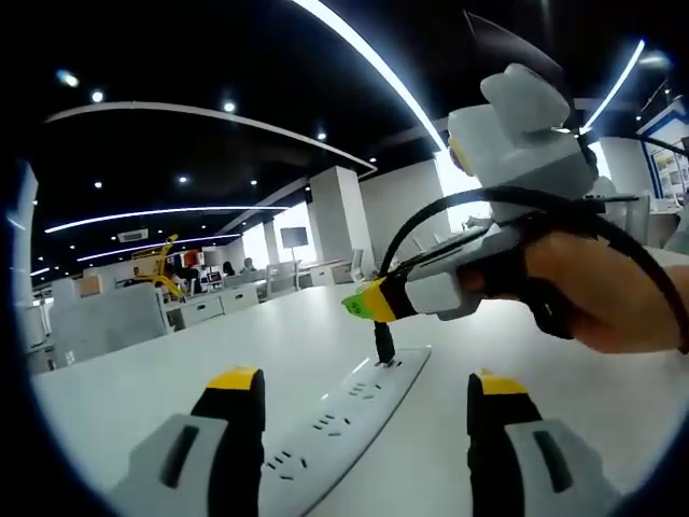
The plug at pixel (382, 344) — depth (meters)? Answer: 0.189 meters.
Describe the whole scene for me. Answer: A wrist-camera view looks across a white table in an open office with a dark ceiling and bright strip lights. A hand on the right is holding another gripper with coloured tips at a black plug on a white power strip. Desks, chairs and a yellow machine are visible in the background.
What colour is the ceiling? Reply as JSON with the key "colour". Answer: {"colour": "black"}
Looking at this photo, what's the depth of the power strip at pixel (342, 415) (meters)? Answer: 0.137 meters.
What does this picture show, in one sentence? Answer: A hand-held gripper is at a black plug on a white power strip on a table in an office, seen from between another gripper's two fingers.
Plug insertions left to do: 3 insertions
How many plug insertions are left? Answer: There are 3 insertions left to do.
